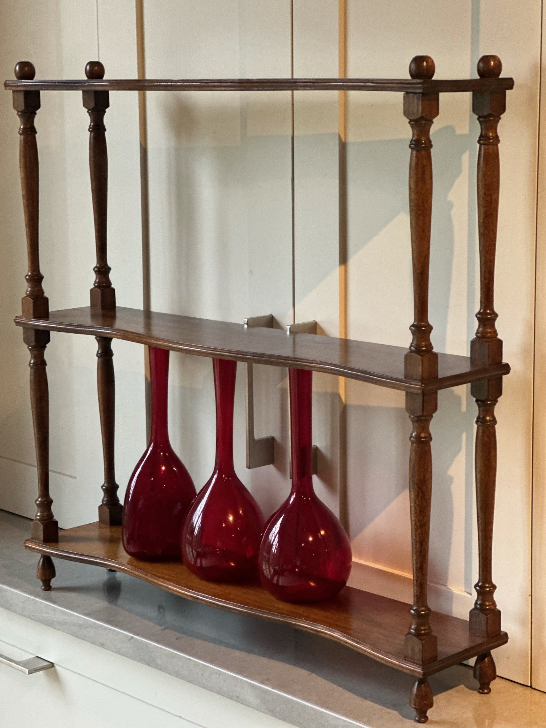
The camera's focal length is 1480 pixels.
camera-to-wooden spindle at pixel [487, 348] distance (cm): 159
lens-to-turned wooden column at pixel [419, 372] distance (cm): 152
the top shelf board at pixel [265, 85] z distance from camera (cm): 158
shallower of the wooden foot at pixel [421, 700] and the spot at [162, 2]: wooden foot at pixel [421, 700]
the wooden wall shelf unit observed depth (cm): 170
